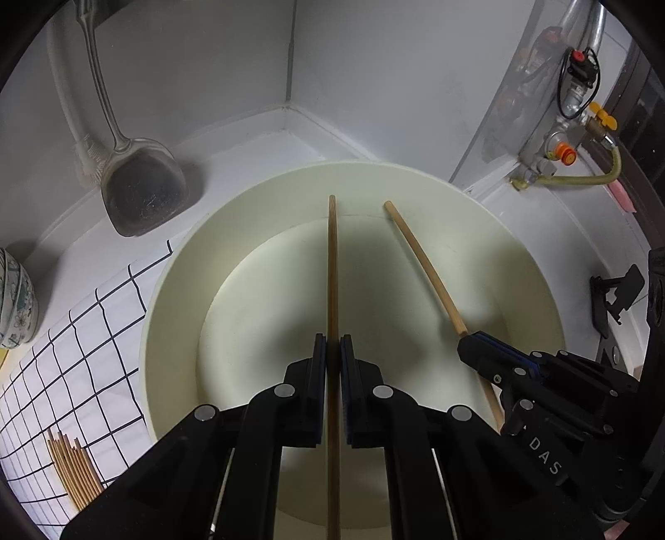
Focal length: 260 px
pixel (498, 115) depth (from camera): 14.4 cm
pixel (294, 128) depth estimate: 31.7 cm
pixel (303, 83) z distance from camera: 26.6 cm
nearer to lens (pixel (273, 418) / pixel (286, 112)): pixel (273, 418)
range to pixel (217, 404): 14.3 cm
dist pixel (498, 115) to pixel (286, 112): 28.0 cm
range to pixel (480, 287): 21.1 cm
pixel (303, 83) to pixel (217, 404) dist: 36.6 cm
